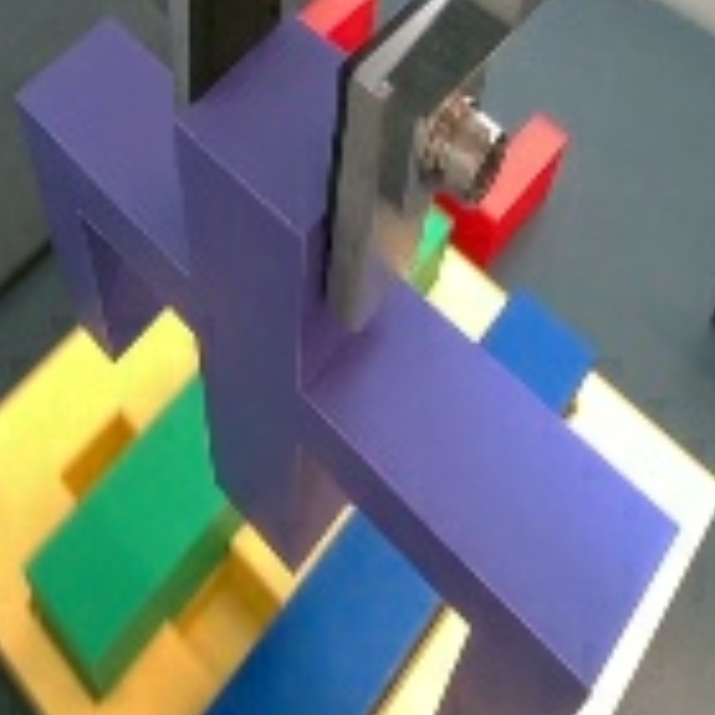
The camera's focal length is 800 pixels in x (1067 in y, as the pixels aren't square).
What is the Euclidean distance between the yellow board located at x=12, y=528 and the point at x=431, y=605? 15.5 centimeters
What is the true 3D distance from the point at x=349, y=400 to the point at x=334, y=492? 5.9 centimeters
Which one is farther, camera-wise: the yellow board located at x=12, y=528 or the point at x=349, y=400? the yellow board located at x=12, y=528
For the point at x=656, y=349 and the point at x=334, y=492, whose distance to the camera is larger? the point at x=656, y=349
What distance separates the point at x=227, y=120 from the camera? 14.4 centimeters
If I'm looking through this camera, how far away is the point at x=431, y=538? 15.5 centimeters
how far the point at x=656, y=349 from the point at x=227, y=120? 34.3 centimeters
